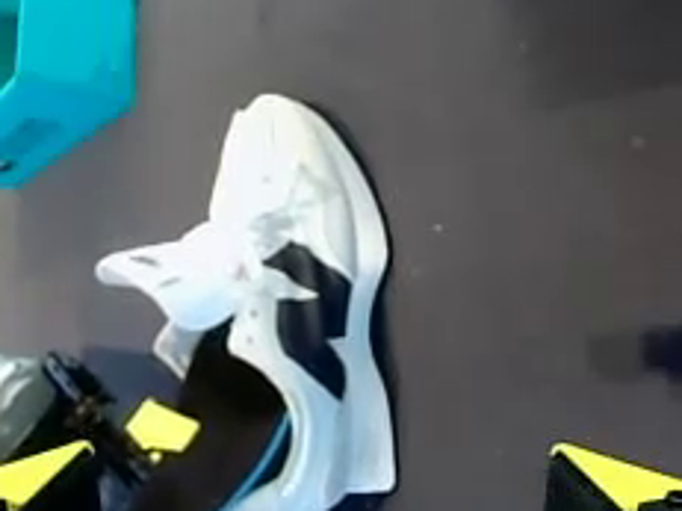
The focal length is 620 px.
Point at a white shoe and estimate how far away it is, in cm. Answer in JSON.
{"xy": [287, 258], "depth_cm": 37.9}
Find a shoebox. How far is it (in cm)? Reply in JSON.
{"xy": [42, 4], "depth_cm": 55.4}
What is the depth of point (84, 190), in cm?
69.7
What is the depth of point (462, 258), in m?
0.371
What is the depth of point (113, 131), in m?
0.657
